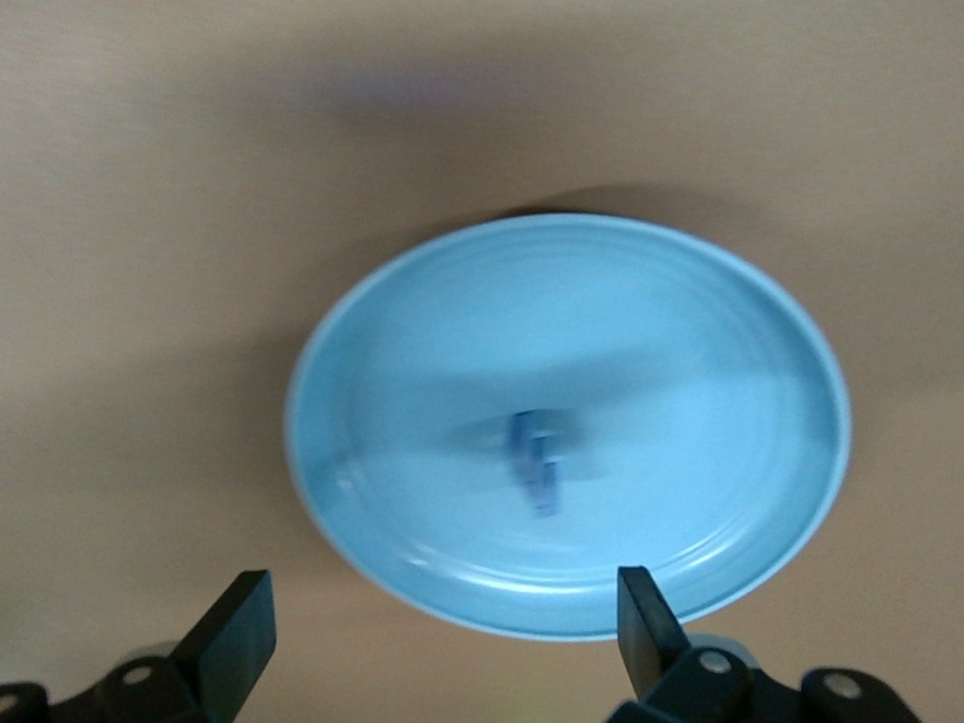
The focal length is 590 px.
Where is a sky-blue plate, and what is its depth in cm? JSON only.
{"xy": [725, 499], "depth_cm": 23.1}
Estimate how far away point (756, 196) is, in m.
0.176
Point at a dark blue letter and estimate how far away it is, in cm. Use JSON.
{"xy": [535, 455], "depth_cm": 22.9}
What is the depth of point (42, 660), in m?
0.368
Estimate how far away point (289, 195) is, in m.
0.190
